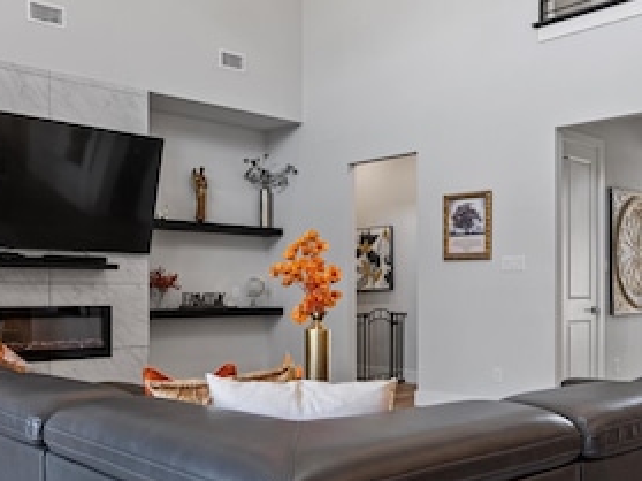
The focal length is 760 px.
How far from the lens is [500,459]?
4.80 feet

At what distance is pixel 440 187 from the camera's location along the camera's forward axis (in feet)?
22.5

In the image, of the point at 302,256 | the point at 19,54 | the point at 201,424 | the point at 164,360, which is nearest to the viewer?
the point at 201,424

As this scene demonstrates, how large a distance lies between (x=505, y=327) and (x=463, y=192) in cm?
123

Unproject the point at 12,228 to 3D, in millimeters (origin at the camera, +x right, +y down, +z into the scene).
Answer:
(-2394, -76, 5892)

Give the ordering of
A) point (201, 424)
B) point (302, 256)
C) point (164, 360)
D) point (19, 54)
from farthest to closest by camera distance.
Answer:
point (164, 360) → point (19, 54) → point (302, 256) → point (201, 424)

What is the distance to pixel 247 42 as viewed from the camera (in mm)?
7680

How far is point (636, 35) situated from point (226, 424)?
5.24 metres

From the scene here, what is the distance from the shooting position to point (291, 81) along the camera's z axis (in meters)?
8.05

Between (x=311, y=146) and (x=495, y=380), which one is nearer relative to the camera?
(x=495, y=380)

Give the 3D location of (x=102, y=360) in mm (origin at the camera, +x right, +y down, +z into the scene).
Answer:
(-1873, 1030, 6373)

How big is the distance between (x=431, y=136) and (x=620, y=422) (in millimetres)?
5358

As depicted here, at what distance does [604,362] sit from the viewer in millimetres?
6642

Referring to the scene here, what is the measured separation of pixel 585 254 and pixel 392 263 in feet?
11.5

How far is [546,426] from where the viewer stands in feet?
5.28

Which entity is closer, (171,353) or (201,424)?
(201,424)

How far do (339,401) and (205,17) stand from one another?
618cm

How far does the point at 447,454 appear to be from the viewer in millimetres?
1362

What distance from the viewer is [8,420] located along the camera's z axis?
6.34 feet

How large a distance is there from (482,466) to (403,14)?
6.39m

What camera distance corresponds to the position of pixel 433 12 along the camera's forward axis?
23.2 feet

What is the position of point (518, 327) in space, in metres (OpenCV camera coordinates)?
(1.61, 0.73, 6.21)

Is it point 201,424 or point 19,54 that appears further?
point 19,54
